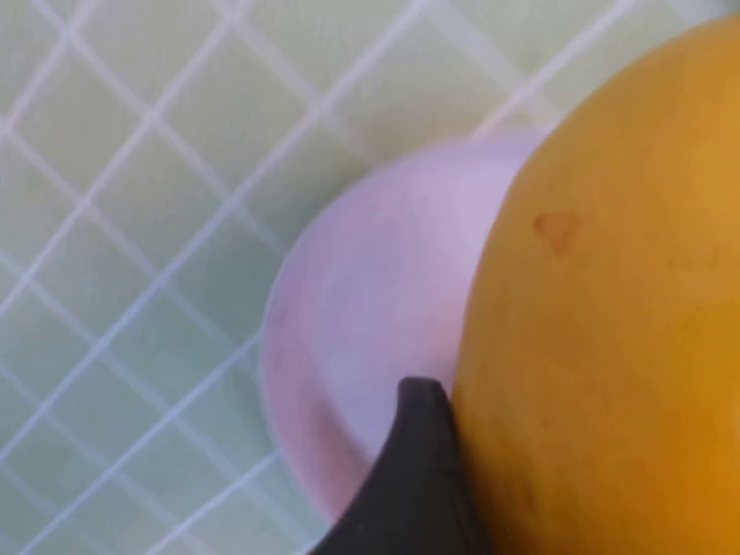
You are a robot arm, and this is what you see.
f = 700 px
Query: In terms of distance from the camera, does the spot at pixel x=435, y=43 exceed the spot at pixel x=17, y=387?
Result: No
Query: What's the distance from my viewpoint to the spot at pixel x=288, y=101? Use centimeters. Round it. Leave out the unit.
Result: 22
Query: I want to know how far the spot at pixel x=431, y=306 is from the camera. Use centimeters. Round it. Leave out the unit.
Result: 22
Query: Can you tell how far the spot at pixel x=643, y=459 is from the camera? Use centimeters. Round it. Leave out the unit.
Result: 7
Query: What is the direct line distance between the spot at pixel x=349, y=339 and the spot at pixel x=435, y=43? Use centimeters. Round it. Leave out the unit.
Result: 10
